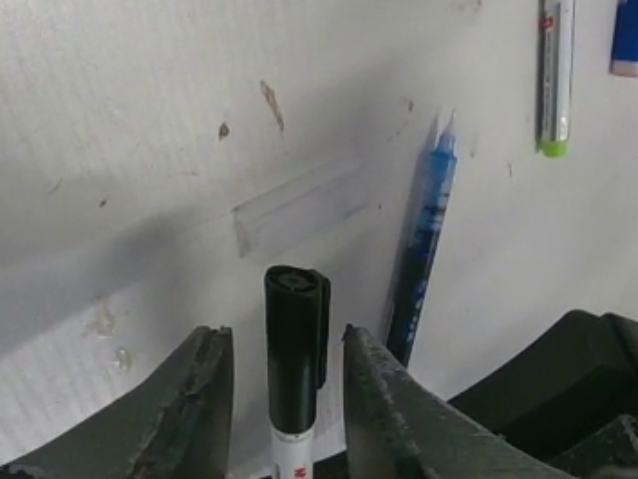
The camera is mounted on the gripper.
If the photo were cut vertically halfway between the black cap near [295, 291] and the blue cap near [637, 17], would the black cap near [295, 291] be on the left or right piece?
left
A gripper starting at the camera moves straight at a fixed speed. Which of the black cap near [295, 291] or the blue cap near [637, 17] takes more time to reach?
the blue cap
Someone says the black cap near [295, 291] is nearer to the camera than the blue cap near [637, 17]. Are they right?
yes
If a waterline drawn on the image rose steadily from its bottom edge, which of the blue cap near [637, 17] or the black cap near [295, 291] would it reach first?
the black cap
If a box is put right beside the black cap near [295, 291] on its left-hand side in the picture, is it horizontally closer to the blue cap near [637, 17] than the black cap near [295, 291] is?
no
